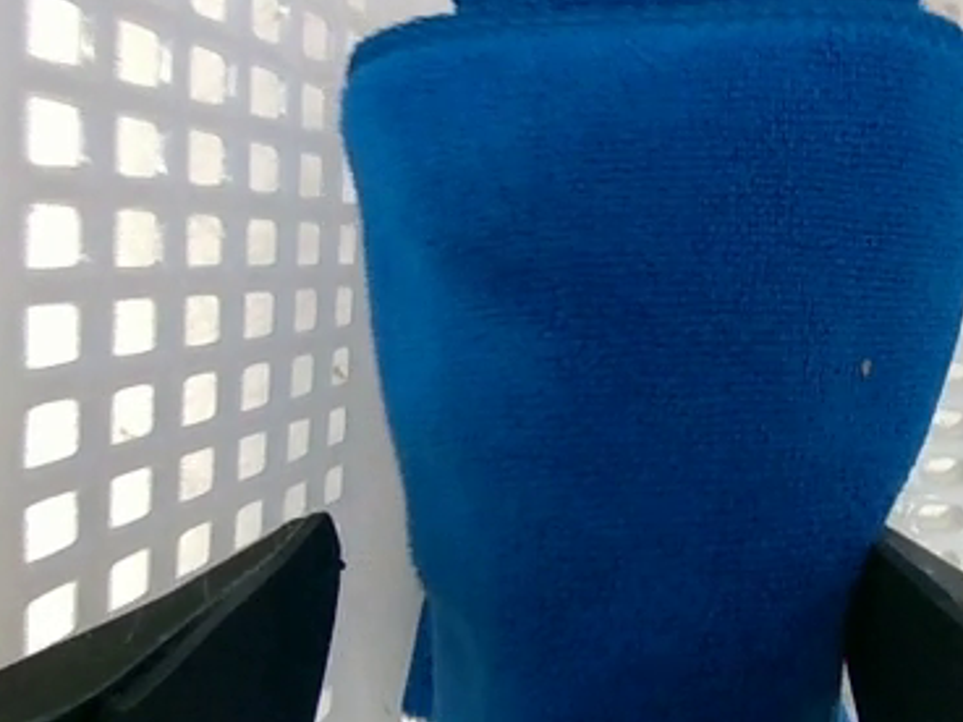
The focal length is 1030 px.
The sideways correction needed to align the end effector with the blue towel @ column 673, row 181 is 10 millimetres to the right.
Along where the gripper points, the separation between its tips and the blue towel @ column 673, row 181 is 8 millimetres.
